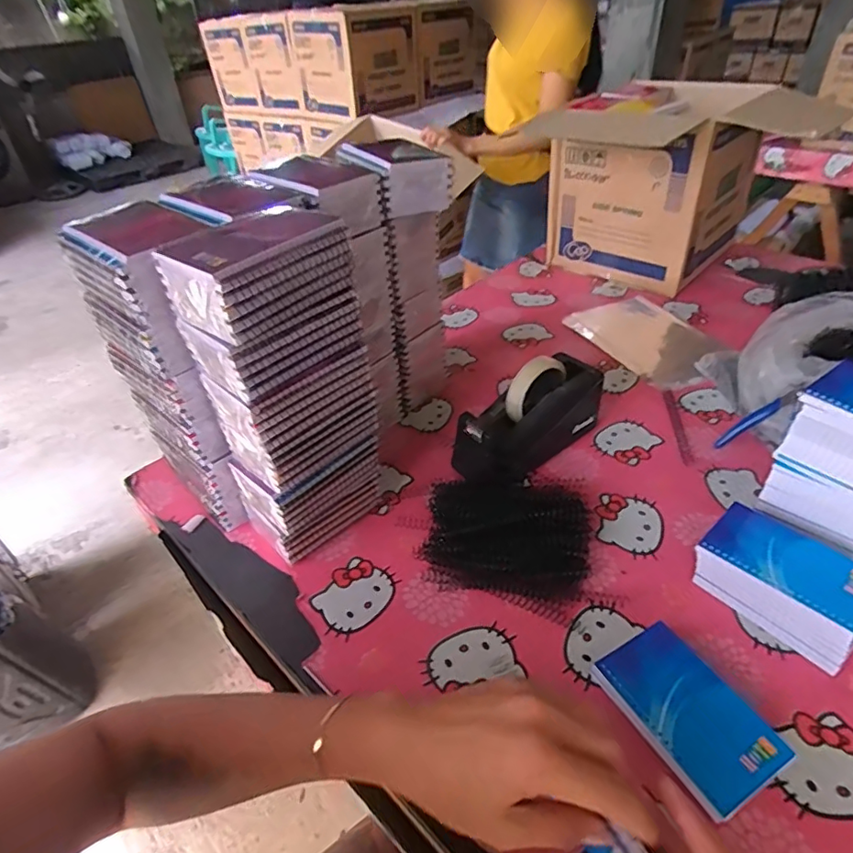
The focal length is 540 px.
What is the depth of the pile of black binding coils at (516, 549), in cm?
57.3
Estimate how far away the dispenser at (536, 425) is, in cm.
66.4
